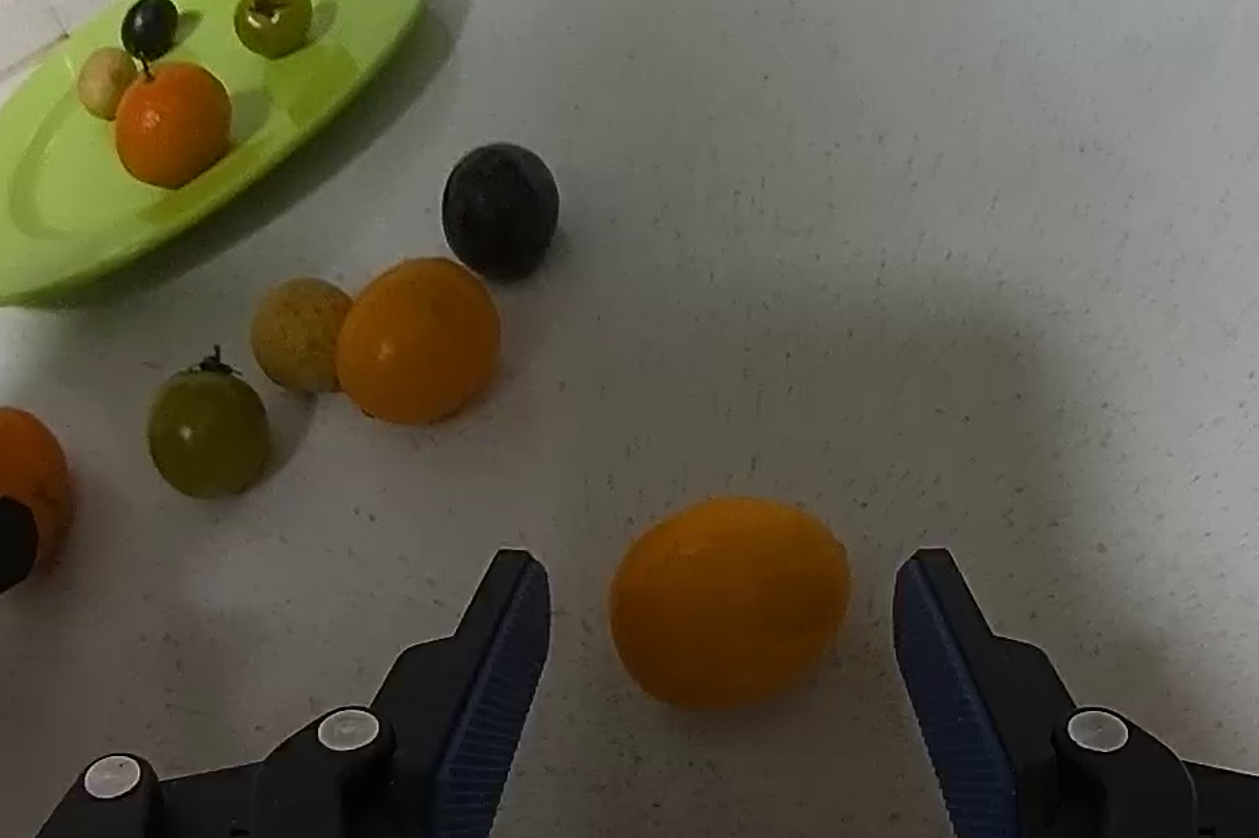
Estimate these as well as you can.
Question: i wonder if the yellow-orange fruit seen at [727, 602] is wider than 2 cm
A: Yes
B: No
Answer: A

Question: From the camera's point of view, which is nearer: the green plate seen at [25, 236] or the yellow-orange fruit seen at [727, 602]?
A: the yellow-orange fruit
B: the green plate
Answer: A

